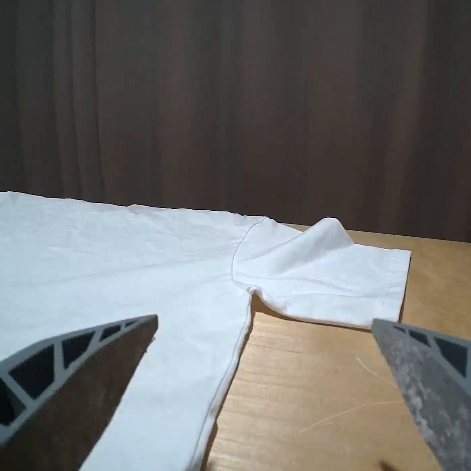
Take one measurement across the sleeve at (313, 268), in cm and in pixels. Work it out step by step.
Actual span ≈ 17.5 cm
Endpoints: (234, 256), (406, 282)
Span in the image = sqrt((406 - 234)^2 + (282 - 256)^2) = 174 px
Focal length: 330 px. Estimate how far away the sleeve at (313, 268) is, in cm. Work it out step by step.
Distance from the camera = focal length * actual span / span in the image = 330 * 17.5 / 174 = 33.2 cm
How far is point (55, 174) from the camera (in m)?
1.15
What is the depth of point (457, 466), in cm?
6.4
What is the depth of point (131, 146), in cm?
106.8
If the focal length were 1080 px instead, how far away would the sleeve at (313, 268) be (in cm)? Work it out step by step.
Distance from the camera = focal length * actual span / span in the image = 1080 * 17.5 / 174 = 108.6 cm
